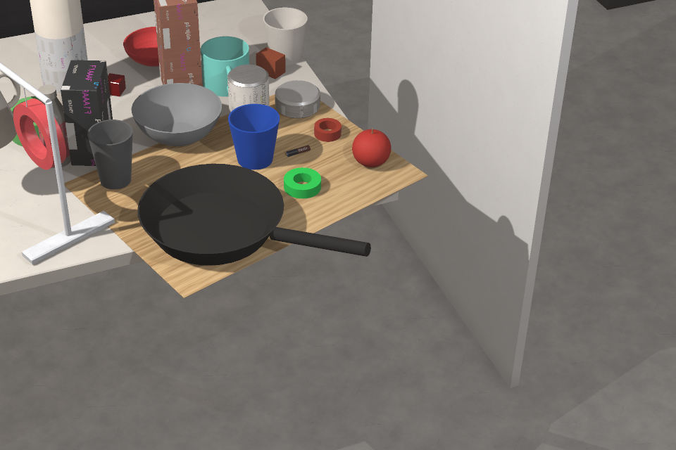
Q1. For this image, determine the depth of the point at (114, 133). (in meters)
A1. The camera is 2.17 metres from the point at (114, 133).

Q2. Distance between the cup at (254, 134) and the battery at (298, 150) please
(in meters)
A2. Around 0.12 metres.

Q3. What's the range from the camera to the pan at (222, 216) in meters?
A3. Roughly 2.11 metres from the viewpoint.

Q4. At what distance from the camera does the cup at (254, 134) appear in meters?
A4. It's about 2.16 metres away.

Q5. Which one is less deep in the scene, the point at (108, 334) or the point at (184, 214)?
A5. It's the point at (184, 214).

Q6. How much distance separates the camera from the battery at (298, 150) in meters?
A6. 2.25 metres.

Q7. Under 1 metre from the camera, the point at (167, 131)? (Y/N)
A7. N

